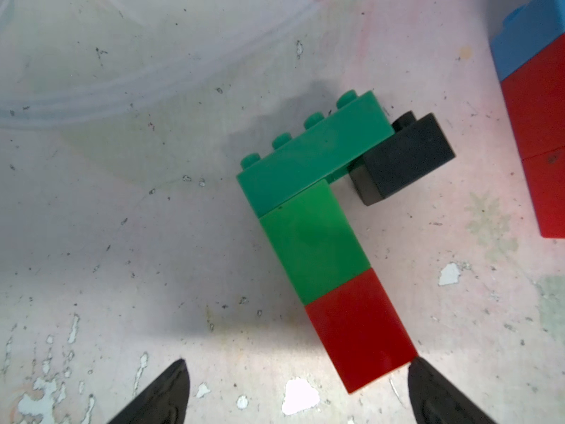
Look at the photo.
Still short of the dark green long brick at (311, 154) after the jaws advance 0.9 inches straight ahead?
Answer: Yes.
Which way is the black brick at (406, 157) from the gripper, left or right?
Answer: Right.
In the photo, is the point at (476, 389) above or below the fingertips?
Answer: Below.
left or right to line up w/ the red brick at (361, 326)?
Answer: Right.
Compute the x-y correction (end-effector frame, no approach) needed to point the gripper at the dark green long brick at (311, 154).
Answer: 0.2 inches to the right, 2.7 inches up.
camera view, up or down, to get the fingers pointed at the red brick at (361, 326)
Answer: Up.
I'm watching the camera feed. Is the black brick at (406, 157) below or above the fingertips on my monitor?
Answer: Above.
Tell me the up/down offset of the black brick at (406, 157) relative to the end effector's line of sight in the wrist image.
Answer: 2.7 inches up.
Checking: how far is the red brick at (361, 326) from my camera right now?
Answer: 3.5 inches.
